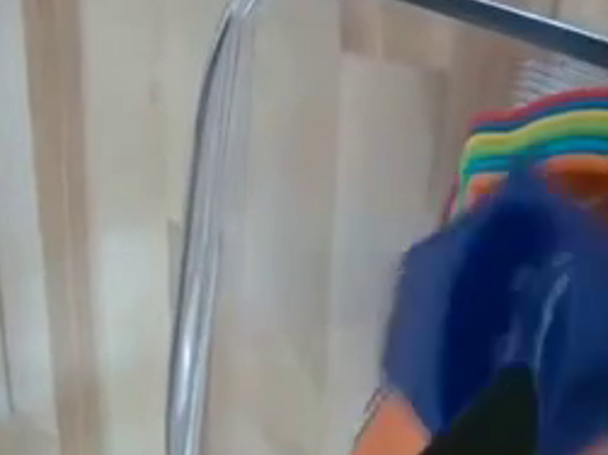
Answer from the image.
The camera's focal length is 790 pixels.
[INFO] the spot at [185, 13] vs the spot at [141, 308] closest: spot at [185, 13]
[INFO] which farther the spot at [446, 76] or the spot at [73, 284]: spot at [73, 284]
[INFO] the spot at [64, 192] depth value (cm): 39.4
[INFO] distance to the spot at [119, 85] minus distance to the spot at [337, 274] (cm): 5.8
[INFO] estimated 3D distance, the spot at [119, 85] to the spot at [446, 76] (cm): 15.9
[INFO] line length the spot at [337, 274] to the spot at [64, 192] (cm): 15.9
